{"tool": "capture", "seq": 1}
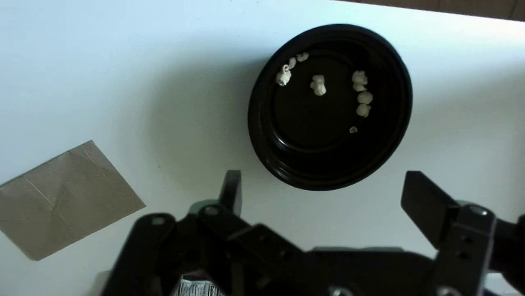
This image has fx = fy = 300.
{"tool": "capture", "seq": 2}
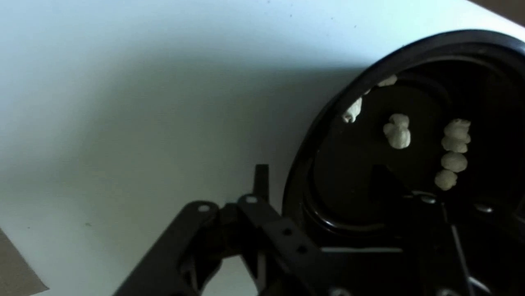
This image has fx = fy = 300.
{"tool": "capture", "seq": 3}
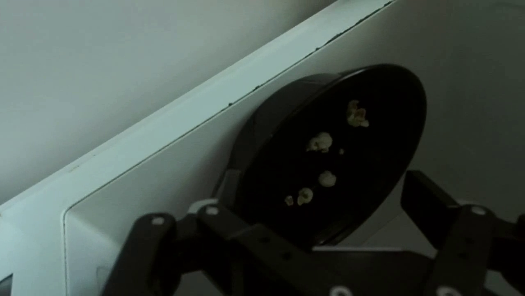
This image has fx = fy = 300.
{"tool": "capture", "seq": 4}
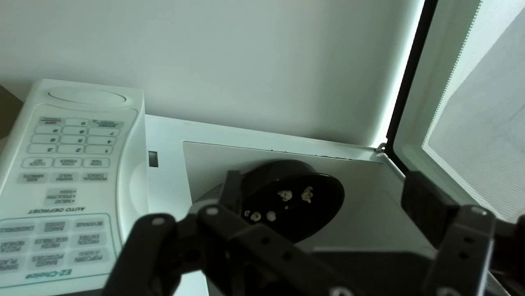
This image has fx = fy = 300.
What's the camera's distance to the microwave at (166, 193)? About 0.278 metres.
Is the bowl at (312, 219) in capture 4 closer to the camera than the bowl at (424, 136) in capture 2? No.
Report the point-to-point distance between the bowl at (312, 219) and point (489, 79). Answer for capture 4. About 0.306 metres.
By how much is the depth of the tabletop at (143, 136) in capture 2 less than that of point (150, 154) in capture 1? 0.180 metres.
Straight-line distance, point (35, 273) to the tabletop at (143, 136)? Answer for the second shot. About 0.122 metres.
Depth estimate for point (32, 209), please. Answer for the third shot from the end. About 0.182 metres.
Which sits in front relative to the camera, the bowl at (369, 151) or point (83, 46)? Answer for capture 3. Point (83, 46).
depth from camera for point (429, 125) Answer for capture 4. About 0.430 metres.
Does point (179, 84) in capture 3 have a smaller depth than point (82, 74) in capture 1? Yes.
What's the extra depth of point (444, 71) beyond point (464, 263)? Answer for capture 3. About 0.216 metres.
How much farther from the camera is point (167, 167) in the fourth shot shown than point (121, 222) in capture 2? 0.108 metres.
